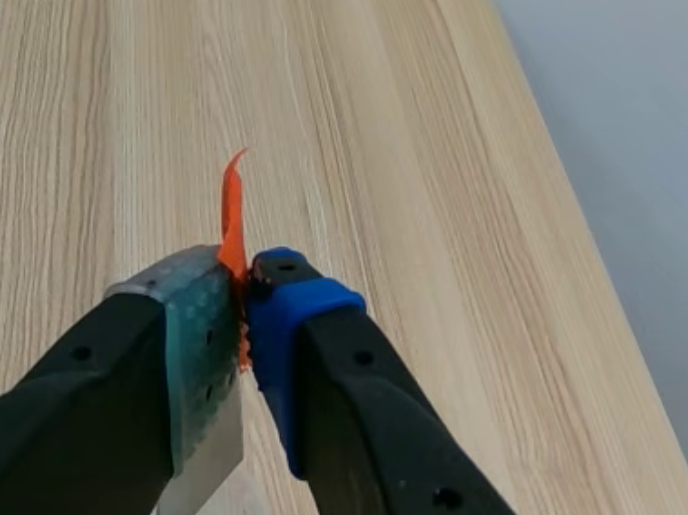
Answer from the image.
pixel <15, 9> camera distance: 21.4 in
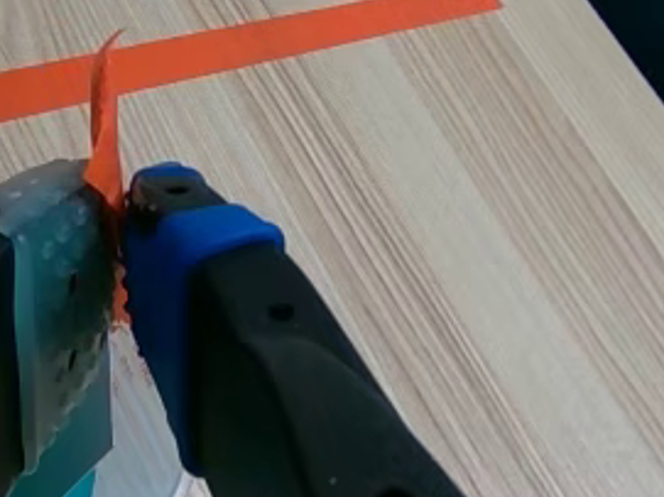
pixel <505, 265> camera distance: 15.9 in
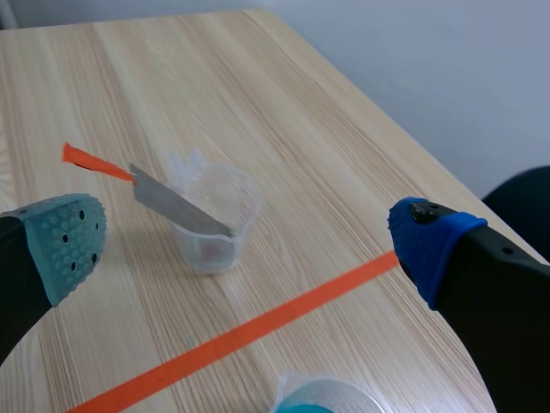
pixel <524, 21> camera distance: 30.5 in
